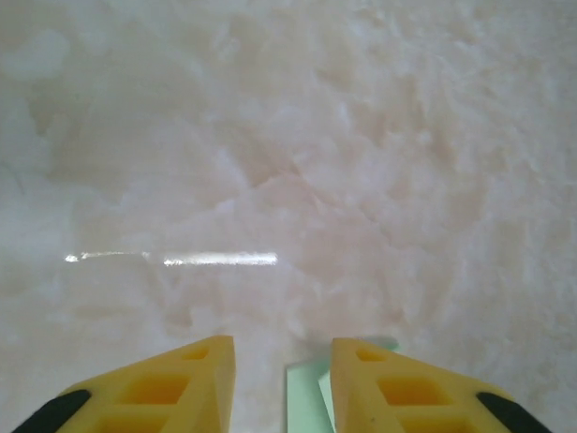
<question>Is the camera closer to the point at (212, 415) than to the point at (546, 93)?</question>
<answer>yes</answer>
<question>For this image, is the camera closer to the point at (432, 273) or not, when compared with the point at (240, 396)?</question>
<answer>no</answer>
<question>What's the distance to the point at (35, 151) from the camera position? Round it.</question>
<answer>about 14 centimeters</answer>
